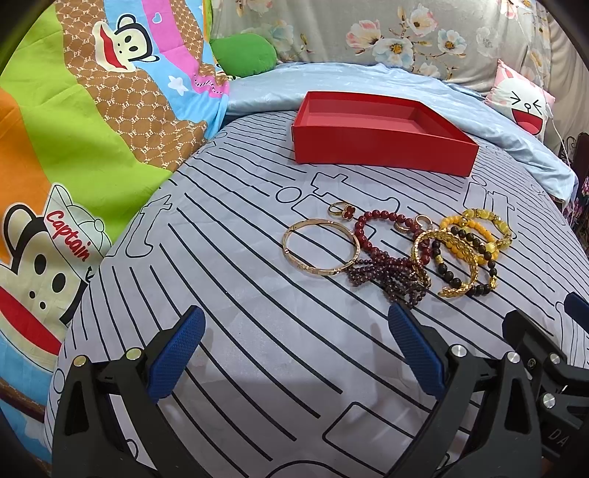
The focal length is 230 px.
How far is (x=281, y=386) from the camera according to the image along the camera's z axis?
4.16 inches

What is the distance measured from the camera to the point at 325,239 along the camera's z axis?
0.583 ft

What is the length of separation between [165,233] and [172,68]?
44.8 centimetres

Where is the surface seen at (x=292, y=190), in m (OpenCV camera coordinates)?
(-0.002, -0.049, 0.224)

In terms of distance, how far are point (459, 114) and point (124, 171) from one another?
2.286 feet

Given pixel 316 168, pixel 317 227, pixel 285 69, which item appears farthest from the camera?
pixel 285 69

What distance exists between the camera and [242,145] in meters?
0.32

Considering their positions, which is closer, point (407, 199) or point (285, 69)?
point (407, 199)

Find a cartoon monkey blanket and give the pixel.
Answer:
[92, 121]

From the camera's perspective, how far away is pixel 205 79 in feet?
1.59

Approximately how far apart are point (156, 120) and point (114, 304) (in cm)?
33.6

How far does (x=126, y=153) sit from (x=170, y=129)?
0.12 m

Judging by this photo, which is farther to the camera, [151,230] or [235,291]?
[151,230]

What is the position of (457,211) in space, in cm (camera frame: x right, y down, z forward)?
(16.8, -2.8, 18.9)

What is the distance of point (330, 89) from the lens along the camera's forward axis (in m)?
0.45

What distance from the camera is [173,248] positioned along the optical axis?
0.18m

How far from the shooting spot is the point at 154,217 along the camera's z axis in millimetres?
212

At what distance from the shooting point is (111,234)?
22.6 cm
